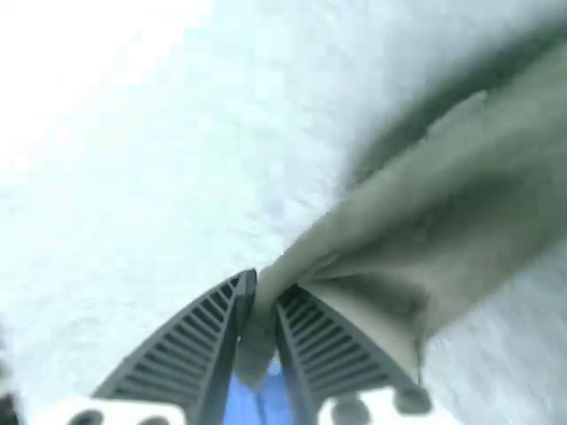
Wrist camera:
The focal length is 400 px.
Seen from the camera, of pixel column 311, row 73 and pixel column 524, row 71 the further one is pixel column 311, row 73.
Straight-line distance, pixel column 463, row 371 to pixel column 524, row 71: 21.9 cm.
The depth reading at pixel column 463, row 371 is 28.3 cm.
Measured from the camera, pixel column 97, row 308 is 43.6 cm away.
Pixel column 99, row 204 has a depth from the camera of 45.4 cm.
